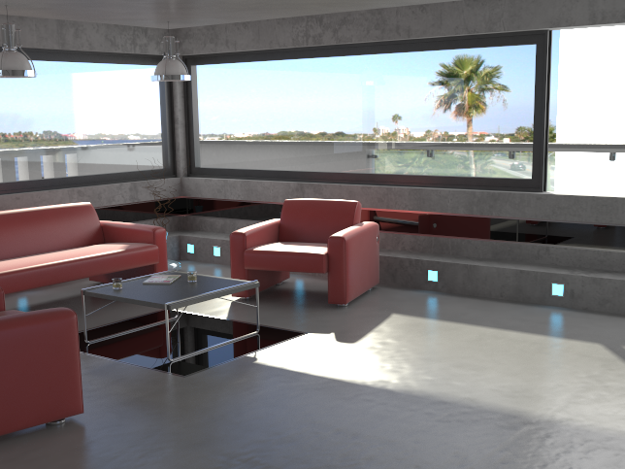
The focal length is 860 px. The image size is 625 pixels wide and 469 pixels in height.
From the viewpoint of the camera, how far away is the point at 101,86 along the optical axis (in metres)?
10.00

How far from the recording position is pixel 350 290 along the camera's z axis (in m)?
7.82

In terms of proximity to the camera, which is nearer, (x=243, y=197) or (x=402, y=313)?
(x=402, y=313)

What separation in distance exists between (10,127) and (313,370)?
4.92m

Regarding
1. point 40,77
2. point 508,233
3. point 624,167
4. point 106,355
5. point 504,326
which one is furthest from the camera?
point 624,167

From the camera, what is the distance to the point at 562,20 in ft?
25.7

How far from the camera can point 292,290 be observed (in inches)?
338

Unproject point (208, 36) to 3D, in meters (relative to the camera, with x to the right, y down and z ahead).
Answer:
(-1.24, -2.35, 10.34)

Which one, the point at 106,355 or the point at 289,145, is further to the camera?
the point at 289,145

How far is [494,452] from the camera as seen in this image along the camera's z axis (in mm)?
4443

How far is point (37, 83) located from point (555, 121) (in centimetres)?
1771

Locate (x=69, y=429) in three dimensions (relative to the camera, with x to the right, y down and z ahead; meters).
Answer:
(-1.39, 1.12, 4.87)

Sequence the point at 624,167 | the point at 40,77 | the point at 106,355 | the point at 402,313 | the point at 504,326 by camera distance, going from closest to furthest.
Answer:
the point at 106,355 < the point at 504,326 < the point at 402,313 < the point at 40,77 < the point at 624,167

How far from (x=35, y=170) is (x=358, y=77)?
3.64m

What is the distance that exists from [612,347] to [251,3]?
3945 mm

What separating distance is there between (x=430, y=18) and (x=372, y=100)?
113 cm

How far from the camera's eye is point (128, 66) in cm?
1030

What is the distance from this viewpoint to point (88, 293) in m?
6.64

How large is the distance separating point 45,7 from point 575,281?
5.09 metres

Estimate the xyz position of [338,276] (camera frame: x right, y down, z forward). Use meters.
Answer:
(0.23, 0.38, 7.74)

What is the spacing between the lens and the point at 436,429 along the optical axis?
15.7 ft

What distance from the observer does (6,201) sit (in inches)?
351

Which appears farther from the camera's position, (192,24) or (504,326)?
(192,24)
